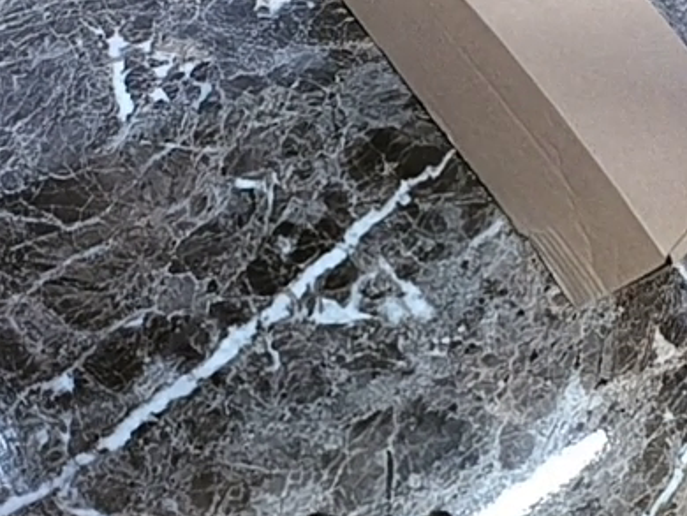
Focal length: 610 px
Q: Does the camera see point (682, 365) from a shorter distance than the paper box at (546, 57)?
A. No
B. Yes
A: A
Q: What's the camera depth reading for point (110, 344)?
A. 38 cm
B. 19 cm
A: B
Q: Compared with point (122, 73), is point (29, 344) closer to the camera?
A. Yes
B. No
A: A
Q: In the actual world, the paper box at (546, 57) is how far from point (236, 441)?
A. 10 cm
B. 6 cm
C. 17 cm
D. 29 cm
A: C
